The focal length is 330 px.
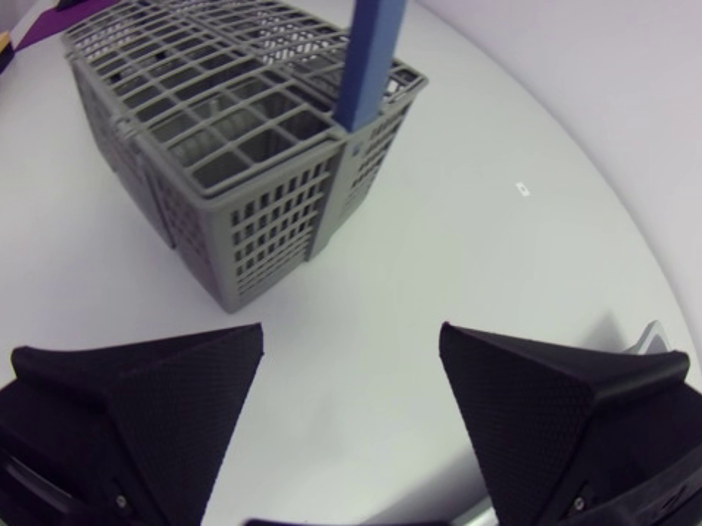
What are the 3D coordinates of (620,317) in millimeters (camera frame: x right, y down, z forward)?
(315, 69, 291)

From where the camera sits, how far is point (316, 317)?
0.21 metres

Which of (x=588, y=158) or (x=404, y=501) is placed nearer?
(x=404, y=501)

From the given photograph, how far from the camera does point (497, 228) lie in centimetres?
29.5

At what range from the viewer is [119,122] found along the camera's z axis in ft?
0.34

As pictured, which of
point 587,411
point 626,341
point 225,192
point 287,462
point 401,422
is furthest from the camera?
point 626,341

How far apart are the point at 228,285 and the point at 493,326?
0.20 meters

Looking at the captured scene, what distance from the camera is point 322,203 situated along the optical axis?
0.17 meters

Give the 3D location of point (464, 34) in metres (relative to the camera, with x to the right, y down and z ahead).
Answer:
(0.252, -0.505, 0.579)

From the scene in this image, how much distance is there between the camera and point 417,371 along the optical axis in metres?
0.21

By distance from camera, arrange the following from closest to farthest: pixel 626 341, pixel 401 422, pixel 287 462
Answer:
pixel 287 462, pixel 401 422, pixel 626 341

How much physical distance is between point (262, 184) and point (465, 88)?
0.44 metres

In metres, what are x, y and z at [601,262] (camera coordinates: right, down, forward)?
(0.307, 0.003, 0.324)

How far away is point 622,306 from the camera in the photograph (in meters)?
0.30

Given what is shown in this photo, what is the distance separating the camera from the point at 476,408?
77mm

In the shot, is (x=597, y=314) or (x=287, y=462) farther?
(x=597, y=314)

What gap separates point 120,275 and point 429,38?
1.987 feet

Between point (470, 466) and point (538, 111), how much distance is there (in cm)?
55.2

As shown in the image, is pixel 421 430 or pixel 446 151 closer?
pixel 421 430

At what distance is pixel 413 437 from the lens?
0.618 feet

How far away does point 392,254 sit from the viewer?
0.25 meters

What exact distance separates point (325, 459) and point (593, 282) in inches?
12.93

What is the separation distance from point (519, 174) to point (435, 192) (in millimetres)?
142
